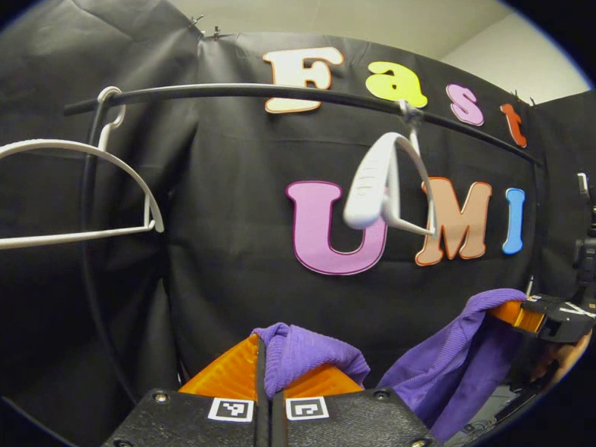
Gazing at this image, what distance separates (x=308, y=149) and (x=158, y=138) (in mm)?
395

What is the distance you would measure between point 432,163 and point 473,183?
0.631 ft

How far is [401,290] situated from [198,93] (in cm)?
72.4

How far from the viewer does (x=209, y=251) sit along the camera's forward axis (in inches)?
23.30

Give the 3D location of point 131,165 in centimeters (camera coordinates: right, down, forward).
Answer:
(-34.0, -13.9, 39.8)

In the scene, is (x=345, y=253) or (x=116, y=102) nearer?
(x=116, y=102)

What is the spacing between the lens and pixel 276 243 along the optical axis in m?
0.62

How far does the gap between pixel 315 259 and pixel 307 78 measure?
62.3 cm

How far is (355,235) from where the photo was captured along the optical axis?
64.4 centimetres

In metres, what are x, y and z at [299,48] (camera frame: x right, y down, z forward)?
(0.032, -0.709, 0.651)

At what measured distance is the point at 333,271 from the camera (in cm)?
63.6

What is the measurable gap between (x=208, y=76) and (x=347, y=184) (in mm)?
615

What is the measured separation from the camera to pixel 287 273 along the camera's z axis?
0.62m

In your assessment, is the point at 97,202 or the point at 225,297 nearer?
the point at 97,202

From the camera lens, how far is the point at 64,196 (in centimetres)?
23.7

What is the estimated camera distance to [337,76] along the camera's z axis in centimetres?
64.3

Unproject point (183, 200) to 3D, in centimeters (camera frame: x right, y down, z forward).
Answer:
(-30.0, -7.1, 58.0)

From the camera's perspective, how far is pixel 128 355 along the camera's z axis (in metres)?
0.38

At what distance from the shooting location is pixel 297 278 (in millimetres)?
626

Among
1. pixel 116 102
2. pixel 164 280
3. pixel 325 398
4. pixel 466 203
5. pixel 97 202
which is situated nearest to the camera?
pixel 325 398

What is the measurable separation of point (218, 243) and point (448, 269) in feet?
2.33

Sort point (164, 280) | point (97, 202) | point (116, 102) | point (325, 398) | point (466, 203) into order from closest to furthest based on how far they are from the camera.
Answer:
point (325, 398)
point (116, 102)
point (97, 202)
point (164, 280)
point (466, 203)
